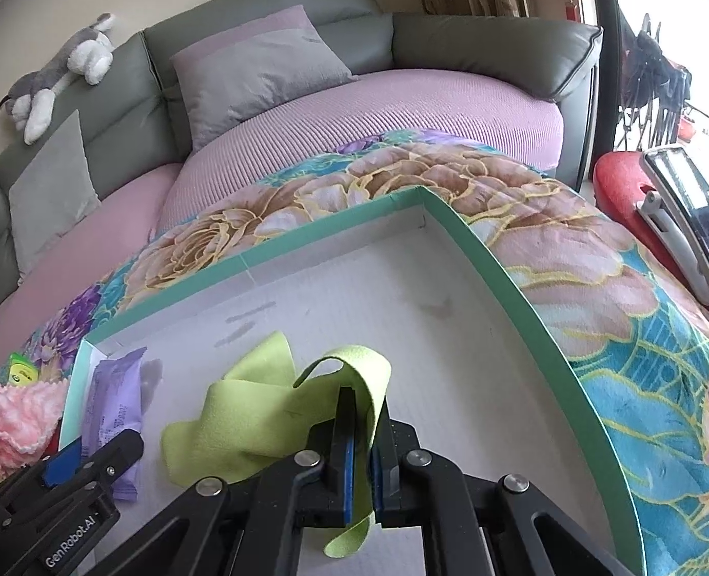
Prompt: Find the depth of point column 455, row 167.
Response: 0.249 metres

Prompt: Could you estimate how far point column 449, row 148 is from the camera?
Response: 0.285 metres

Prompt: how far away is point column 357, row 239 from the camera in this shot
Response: 0.200 metres

